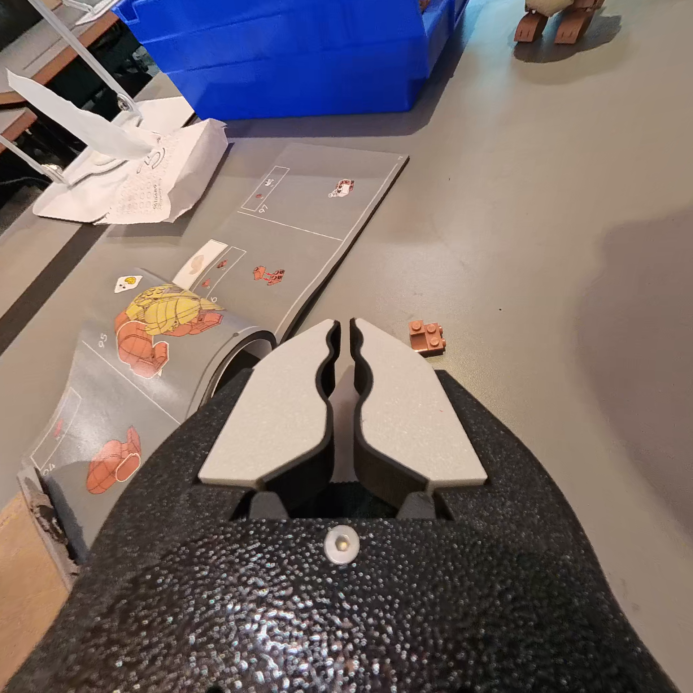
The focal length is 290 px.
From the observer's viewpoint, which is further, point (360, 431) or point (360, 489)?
point (360, 489)

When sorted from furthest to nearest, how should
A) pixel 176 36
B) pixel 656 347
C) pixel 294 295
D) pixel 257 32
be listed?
pixel 176 36, pixel 257 32, pixel 294 295, pixel 656 347

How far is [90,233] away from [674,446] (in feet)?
1.589

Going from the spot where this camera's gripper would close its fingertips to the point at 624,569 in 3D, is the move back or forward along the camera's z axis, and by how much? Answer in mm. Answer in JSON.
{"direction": "back", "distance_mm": 34}

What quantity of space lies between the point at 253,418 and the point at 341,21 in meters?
0.294

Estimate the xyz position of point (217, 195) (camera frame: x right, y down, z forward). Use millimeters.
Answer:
(-126, -147, 283)

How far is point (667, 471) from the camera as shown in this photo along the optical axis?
11.7 cm

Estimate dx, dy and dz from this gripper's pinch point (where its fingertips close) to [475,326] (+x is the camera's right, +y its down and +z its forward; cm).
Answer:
(7.3, 0.0, 2.0)

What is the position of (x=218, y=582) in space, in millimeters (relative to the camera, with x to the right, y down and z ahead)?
(-20, 36, 45)

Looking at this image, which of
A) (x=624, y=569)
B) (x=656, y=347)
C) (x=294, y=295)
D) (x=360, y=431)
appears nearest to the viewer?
(x=360, y=431)

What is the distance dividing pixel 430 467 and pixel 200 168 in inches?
13.07

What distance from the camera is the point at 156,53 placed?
0.292 meters

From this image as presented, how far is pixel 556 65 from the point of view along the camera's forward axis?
0.767 ft

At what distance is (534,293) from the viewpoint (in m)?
0.162

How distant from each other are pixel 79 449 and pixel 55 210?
1.102 feet

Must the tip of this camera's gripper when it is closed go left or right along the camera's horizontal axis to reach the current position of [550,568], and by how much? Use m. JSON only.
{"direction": "right", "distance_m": 0.035}

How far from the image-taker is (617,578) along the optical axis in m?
0.108

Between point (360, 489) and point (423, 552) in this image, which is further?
point (360, 489)

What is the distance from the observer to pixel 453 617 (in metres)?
0.041

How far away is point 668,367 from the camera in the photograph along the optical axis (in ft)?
0.430

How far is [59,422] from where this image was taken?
20.4cm

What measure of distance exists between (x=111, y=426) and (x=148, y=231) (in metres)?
0.201

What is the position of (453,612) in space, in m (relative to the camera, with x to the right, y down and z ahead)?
(0.015, 0.038, 0.042)

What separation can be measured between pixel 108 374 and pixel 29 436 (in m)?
0.100

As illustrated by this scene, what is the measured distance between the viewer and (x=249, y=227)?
0.245m

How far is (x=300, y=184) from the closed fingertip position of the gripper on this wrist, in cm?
17.5
